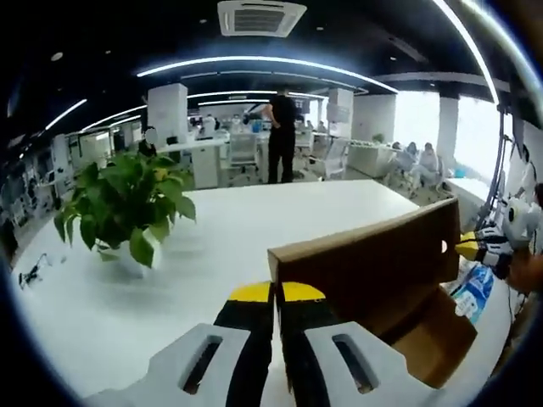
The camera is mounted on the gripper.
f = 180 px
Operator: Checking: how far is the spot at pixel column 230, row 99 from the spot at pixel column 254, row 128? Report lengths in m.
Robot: 1.61
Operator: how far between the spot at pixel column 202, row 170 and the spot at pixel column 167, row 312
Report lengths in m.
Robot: 2.84
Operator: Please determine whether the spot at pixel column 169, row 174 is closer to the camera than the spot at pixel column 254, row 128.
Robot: Yes.
